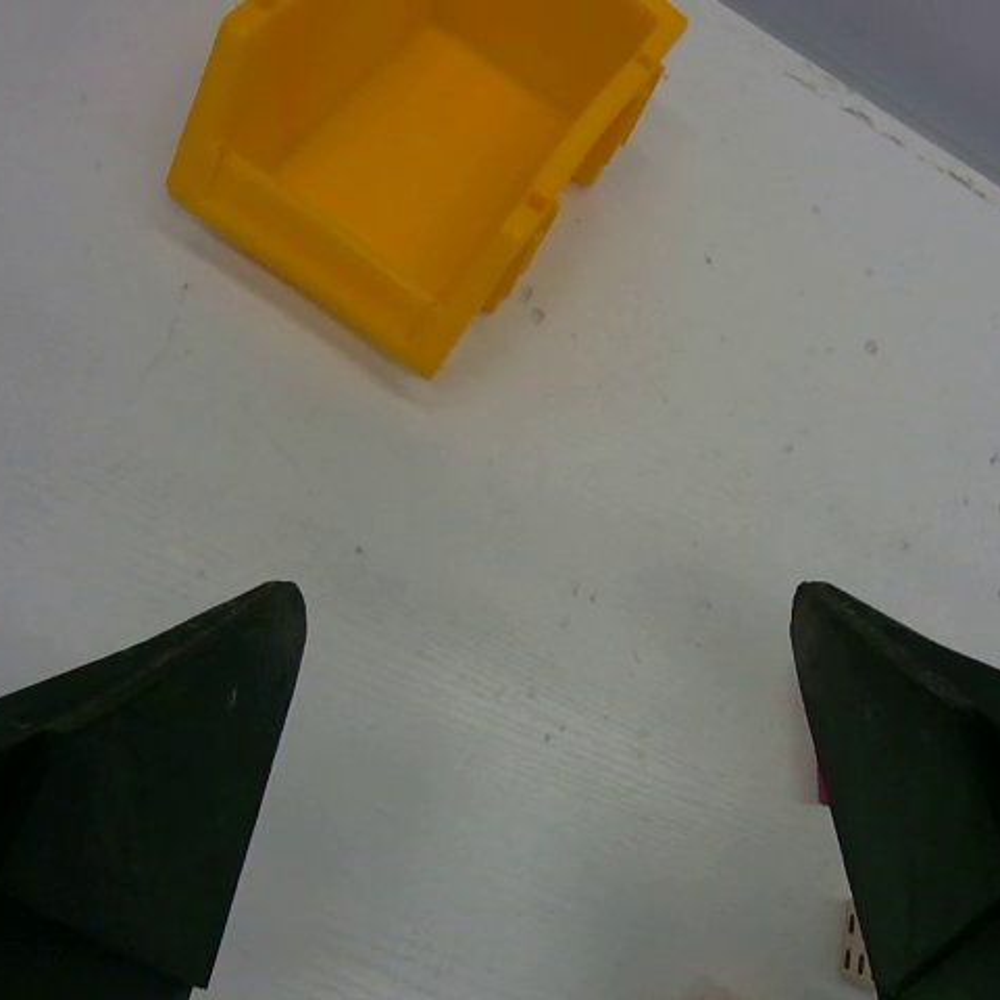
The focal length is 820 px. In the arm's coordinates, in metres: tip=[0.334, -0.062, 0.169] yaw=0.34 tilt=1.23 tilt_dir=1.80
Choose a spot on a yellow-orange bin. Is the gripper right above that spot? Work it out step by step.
Yellow-orange bin: pixel (384, 146)
Spot straight below the gripper: (415, 730)
Error right in the picture ≈ -0.036 m
Error up in the picture ≈ 0.249 m
Picture right, in the arm's axes = (cos(yaw), sin(yaw)) = (cos(0.34), sin(0.34)) = (0.943, 0.333)
Picture up, in the arm's axes = (-sin(yaw), cos(yaw)) = (-0.333, 0.943)
Move = error right · picture right + error up · picture up = -0.036 · (0.943, 0.333) + 0.249 · (-0.333, 0.943) = (-0.117, 0.223) m
New position = tip + move = (0.334, -0.062) + (-0.117, 0.223) = (0.217, 0.161) m
Length of the move = √((-0.117)² + 0.223²) = 0.252 m
Lined up (within 0.02 m)? 0.252 ≥ 0.02, so no
